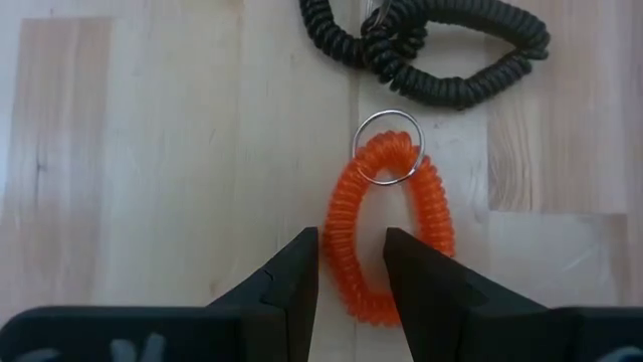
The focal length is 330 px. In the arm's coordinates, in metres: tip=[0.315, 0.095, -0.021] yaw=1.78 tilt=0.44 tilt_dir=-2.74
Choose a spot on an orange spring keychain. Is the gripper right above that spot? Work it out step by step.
Orange spring keychain: pixel (344, 221)
Spot straight below the gripper: (353, 238)
Error right in the image ≈ -0.003 m
Error up in the image ≈ 0.006 m
Image right, in the arm's axes = (cos(yaw), sin(yaw)) = (cos(1.78), sin(1.78)) = (-0.208, 0.978)
Image up, in the arm's axes = (-sin(yaw), cos(yaw)) = (-0.978, -0.208)
Move = error right * image right + error up * image up = -0.003 * (-0.208, 0.978) + 0.006 * (-0.978, -0.208) = (-0.005, -0.004) m
Target = tip + move = (0.315, 0.095) + (-0.005, -0.004) = (0.310, 0.091) m
Distance to move = sqrt((-0.005)^2 + (-0.004)^2) = 0.006 m
Lined up (within 0.02 m)? 0.006 < 0.02, so yes
